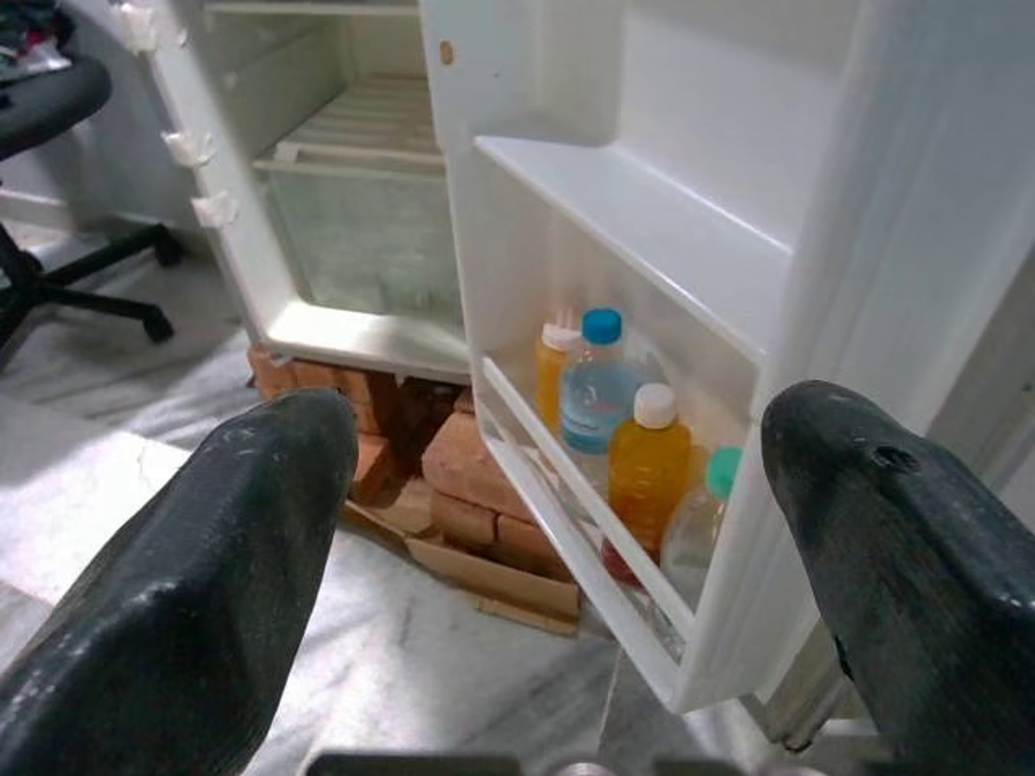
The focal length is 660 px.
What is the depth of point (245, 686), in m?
0.07
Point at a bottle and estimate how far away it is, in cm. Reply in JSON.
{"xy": [599, 383], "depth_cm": 50.5}
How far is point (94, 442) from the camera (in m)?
1.11
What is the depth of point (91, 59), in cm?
110.2
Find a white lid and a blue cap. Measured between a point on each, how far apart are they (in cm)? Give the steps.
White lid: pixel (655, 400), depth ~ 44.3 cm
Blue cap: pixel (602, 324), depth ~ 48.4 cm
Difference in the image plane ~ 6.3 cm
Depth difference = 48.4 - 44.3 = 4.1 cm
Total distance = sqrt(difference in the image plane**2 + depth difference**2) = sqrt(6.3**2 + 4.1**2) = 7.5 cm
